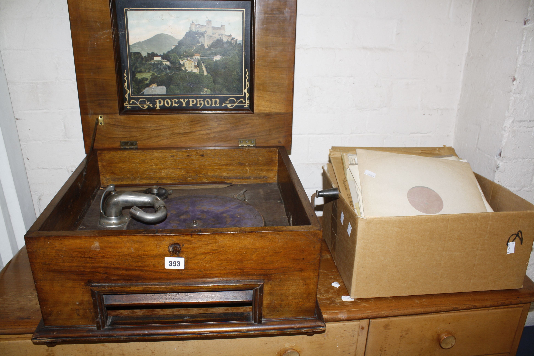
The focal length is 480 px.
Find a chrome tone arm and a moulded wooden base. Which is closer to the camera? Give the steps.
Chrome tone arm: pixel (129, 201), depth ≈ 92.2 cm
Moulded wooden base: pixel (179, 331), depth ≈ 82.9 cm
Comparison: 82.9 < 92.2
Closer to the camera: moulded wooden base
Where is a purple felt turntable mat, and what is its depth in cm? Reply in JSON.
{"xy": [203, 214], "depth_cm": 97.2}
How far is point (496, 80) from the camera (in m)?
1.10
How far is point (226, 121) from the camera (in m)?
1.15
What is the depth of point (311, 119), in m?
1.25
